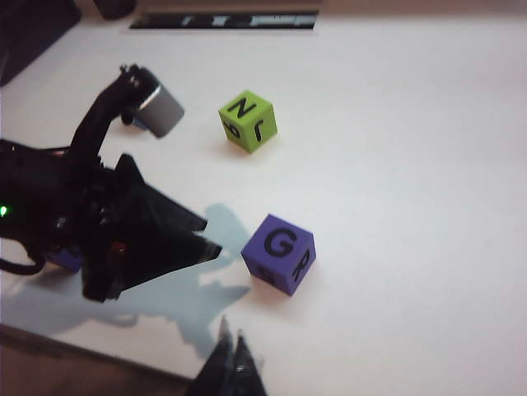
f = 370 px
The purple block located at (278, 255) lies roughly 250mm from the fingertips.
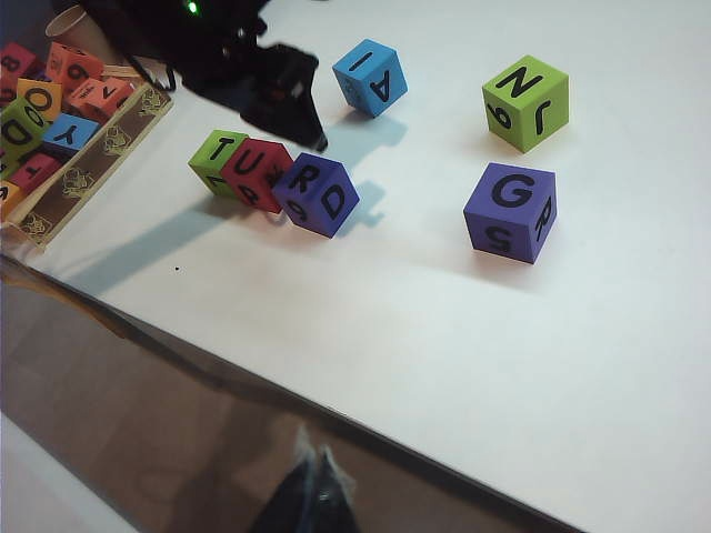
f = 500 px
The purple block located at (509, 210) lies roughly 302mm from the fingertips.
